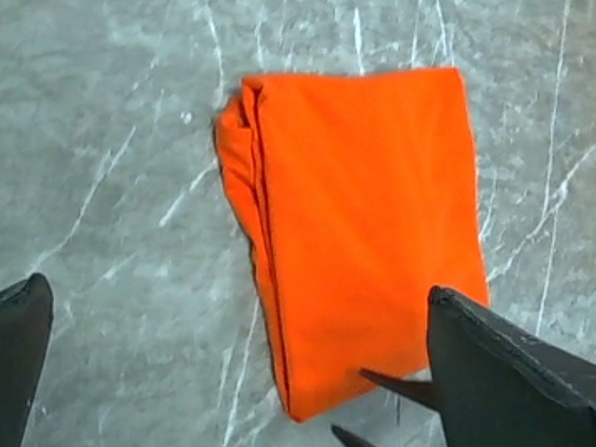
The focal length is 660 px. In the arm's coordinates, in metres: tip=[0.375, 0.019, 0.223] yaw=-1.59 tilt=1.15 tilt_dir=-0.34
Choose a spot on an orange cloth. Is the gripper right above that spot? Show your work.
Orange cloth: pixel (349, 173)
Going straight down, the gripper lands at: (2, 310)
Error right in the picture: about 0.199 m
Error up in the picture: about 0.093 m
Picture right, in the arm's axes = (cos(yaw), sin(yaw)) = (cos(-1.59), sin(-1.59)) = (-0.019, -1.000)
Picture up, in the arm's axes = (-sin(yaw), cos(yaw)) = (1.000, -0.019)
Move = error right * picture right + error up * picture up = 0.199 * (-0.019, -1.000) + 0.093 * (1.000, -0.019) = (0.089, -0.201) m
Goal = tip + move = (0.375, 0.019) + (0.089, -0.201) = (0.464, -0.182) m
Length of the move = sqrt(0.089^2 + (-0.201)^2) = 0.220 m
Lined up (within 0.02 m)? 0.220 >= 0.02, so no
